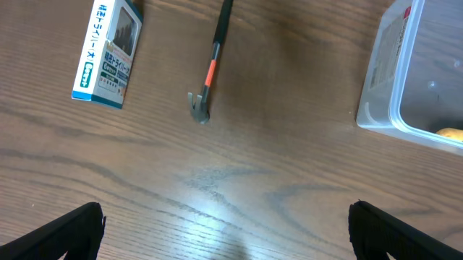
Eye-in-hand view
TCP correction for the red label @ (407, 14)	Right by 16.3 centimetres, up by 7.4 centimetres
end effector to the box @ (116, 19) axial	21.9 centimetres
required lateral move for the box @ (116, 19)	Left
gripper-frame up/down to the box @ (116, 19)	Up by 7.0 centimetres
